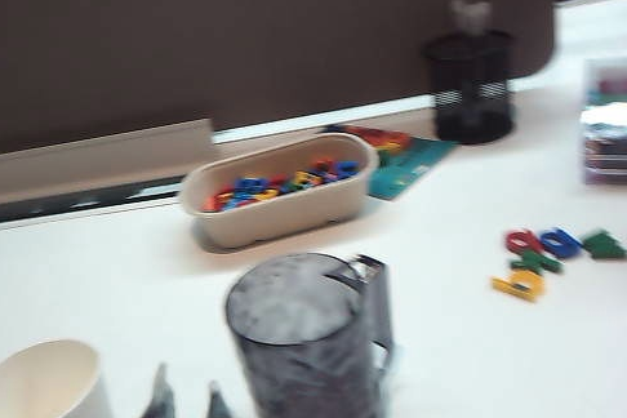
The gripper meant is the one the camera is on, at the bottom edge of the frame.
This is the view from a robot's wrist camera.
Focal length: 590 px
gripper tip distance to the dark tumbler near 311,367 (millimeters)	200
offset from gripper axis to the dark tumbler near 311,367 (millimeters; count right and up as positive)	(39, -147)
